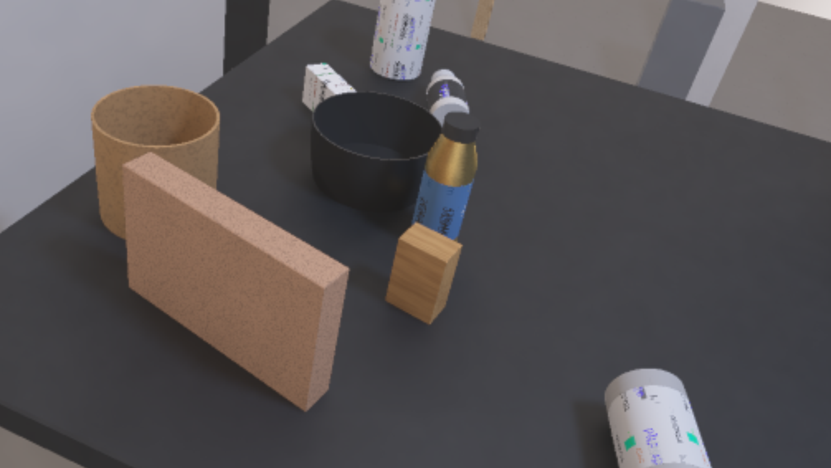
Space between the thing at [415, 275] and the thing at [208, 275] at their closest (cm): 10.4
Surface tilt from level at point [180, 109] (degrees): 89
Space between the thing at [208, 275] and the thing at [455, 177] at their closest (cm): 18.0
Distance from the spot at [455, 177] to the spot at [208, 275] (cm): 22.2
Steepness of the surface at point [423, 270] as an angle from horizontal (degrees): 90
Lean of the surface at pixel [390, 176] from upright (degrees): 3
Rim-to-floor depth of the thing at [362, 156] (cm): 5.8
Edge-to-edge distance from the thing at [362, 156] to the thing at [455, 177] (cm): 2.1
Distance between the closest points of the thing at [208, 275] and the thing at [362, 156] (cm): 17.7
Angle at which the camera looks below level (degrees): 37
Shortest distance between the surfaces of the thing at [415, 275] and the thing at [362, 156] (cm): 9.2
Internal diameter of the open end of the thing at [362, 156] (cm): 12.5
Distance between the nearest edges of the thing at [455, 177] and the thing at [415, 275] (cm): 5.0
